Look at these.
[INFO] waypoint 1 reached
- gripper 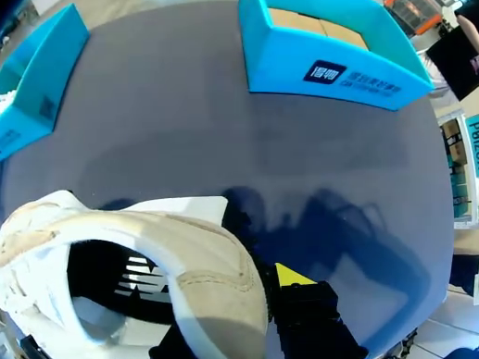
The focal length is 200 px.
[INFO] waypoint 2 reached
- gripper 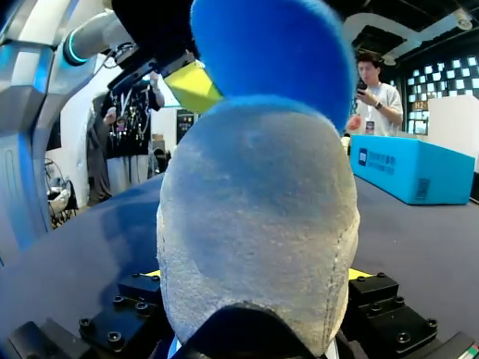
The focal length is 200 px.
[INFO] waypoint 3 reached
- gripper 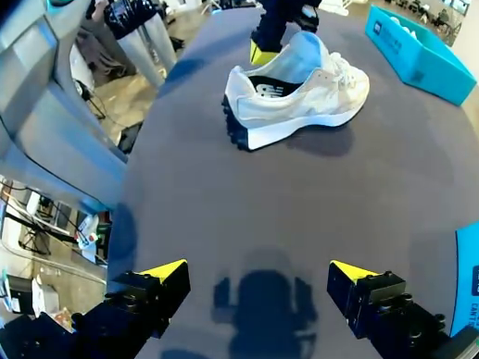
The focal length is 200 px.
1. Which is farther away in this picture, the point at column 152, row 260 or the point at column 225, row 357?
point at column 152, row 260
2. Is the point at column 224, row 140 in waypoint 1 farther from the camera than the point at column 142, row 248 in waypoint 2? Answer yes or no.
Yes
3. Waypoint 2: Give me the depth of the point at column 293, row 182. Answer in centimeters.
4.9
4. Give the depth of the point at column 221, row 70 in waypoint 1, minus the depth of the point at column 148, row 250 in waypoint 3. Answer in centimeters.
4.1
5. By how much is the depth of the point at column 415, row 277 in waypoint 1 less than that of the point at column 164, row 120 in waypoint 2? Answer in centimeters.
343.5
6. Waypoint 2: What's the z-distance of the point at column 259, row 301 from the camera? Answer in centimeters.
4.4
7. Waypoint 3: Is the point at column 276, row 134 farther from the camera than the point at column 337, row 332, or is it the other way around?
point at column 276, row 134
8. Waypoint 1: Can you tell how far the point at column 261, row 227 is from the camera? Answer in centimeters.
27.2
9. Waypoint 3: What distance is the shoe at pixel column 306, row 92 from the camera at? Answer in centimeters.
23.5
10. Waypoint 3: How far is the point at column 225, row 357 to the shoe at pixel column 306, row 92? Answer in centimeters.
38.3
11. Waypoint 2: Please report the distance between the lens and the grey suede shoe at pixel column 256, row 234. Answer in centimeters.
4.8
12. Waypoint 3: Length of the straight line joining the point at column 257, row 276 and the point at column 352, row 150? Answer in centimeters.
24.7
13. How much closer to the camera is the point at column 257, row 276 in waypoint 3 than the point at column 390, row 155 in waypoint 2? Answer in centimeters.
14.3
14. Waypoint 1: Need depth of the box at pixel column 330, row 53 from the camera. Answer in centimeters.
20.0
